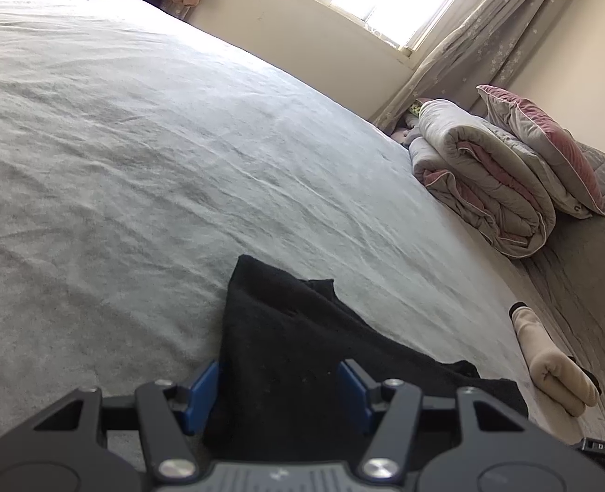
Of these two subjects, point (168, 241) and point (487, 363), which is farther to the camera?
point (487, 363)

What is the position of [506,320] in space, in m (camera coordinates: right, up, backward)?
(0.363, -0.120, -0.529)

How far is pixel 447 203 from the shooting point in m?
0.956

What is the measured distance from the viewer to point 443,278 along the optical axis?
475 mm

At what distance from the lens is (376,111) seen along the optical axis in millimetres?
2301

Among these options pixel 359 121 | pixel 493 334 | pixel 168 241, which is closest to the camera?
pixel 168 241

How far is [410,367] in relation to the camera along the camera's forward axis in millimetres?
242

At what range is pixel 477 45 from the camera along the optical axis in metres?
1.866

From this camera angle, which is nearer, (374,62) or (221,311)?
(221,311)

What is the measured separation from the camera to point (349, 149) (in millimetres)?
745

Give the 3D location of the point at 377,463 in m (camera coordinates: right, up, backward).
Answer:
(0.016, -0.042, -0.058)

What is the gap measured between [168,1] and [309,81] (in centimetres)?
117.3

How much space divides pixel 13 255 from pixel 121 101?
0.268 m

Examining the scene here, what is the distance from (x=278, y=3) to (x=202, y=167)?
91.47 inches

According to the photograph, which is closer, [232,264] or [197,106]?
[232,264]

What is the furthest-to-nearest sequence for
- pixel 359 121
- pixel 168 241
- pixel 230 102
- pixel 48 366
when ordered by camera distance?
pixel 359 121, pixel 230 102, pixel 168 241, pixel 48 366

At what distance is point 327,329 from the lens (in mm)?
220

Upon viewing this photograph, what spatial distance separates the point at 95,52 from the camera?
425mm

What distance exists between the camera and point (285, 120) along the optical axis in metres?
0.628

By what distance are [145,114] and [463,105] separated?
7.884 ft

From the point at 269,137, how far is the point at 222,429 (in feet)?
1.448

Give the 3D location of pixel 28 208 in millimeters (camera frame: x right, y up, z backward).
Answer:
(-164, 28, -163)
